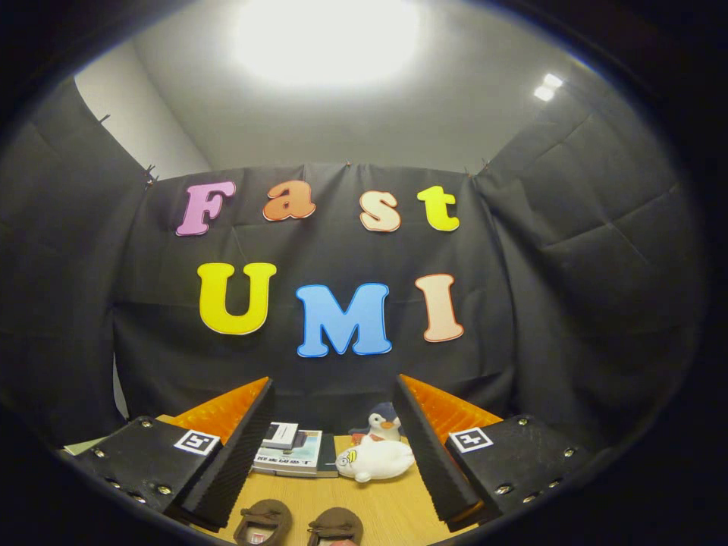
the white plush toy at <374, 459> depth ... 0.401m.
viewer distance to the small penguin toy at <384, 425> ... 0.523m.
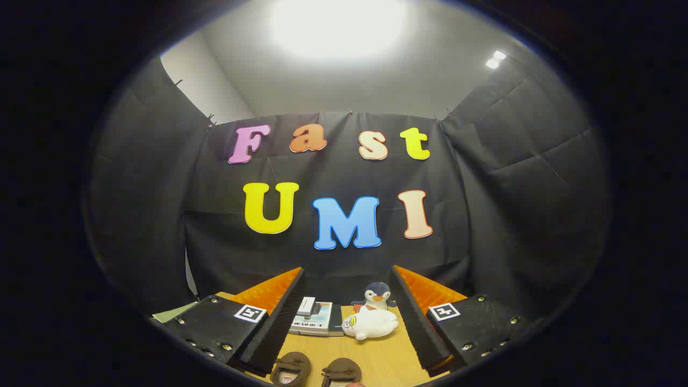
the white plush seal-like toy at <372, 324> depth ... 0.408m.
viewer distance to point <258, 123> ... 1.015m.
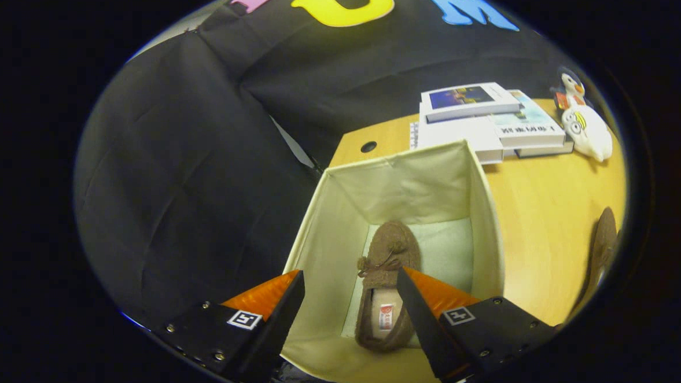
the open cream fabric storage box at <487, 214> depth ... 0.125m.
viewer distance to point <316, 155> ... 0.959m.
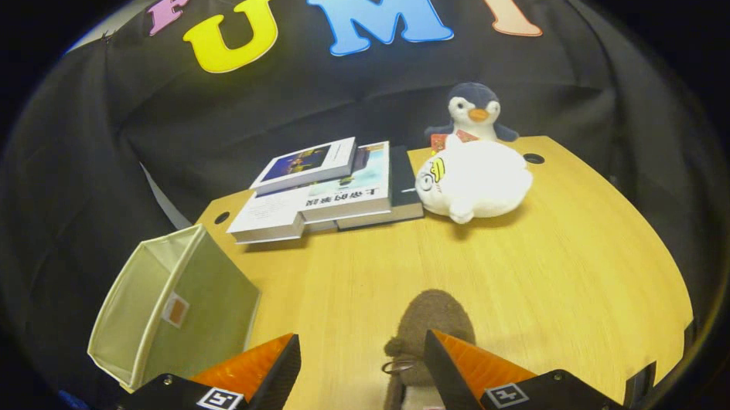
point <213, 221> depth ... 0.649m.
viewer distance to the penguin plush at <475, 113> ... 0.403m.
